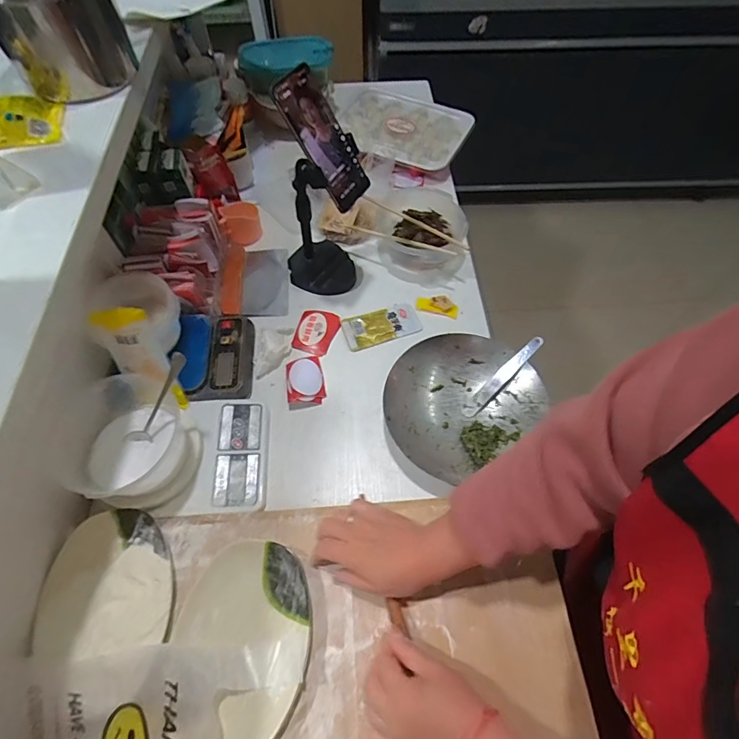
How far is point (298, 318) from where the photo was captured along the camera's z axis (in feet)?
2.34

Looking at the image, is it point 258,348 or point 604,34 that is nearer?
point 258,348

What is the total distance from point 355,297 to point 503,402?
11.82 inches

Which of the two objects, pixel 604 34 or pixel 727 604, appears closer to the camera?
pixel 727 604

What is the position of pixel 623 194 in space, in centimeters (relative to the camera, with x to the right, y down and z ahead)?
(121.0, -83.4, 203.8)

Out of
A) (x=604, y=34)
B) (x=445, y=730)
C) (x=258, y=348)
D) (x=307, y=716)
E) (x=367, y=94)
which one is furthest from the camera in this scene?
(x=604, y=34)

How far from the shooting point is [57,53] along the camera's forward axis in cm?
48.2

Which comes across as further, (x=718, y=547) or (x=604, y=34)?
(x=604, y=34)

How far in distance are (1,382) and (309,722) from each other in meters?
0.43

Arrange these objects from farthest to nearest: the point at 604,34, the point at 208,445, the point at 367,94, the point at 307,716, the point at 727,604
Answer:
the point at 604,34, the point at 367,94, the point at 208,445, the point at 307,716, the point at 727,604

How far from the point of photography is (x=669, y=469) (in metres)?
0.24

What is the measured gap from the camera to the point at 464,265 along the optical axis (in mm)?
765

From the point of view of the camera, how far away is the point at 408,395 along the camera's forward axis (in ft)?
2.01

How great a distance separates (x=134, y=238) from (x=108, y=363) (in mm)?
256

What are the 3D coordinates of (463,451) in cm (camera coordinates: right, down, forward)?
(12.8, 11.2, 58.3)

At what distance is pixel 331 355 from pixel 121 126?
0.39 metres

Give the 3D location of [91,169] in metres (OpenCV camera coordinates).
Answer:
(-0.292, -0.210, 0.450)

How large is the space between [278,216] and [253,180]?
119mm

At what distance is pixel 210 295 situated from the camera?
691 mm

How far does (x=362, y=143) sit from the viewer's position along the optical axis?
846 mm

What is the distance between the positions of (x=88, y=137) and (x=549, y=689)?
779 millimetres

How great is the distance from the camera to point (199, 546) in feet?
1.70

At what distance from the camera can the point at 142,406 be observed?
0.56 m
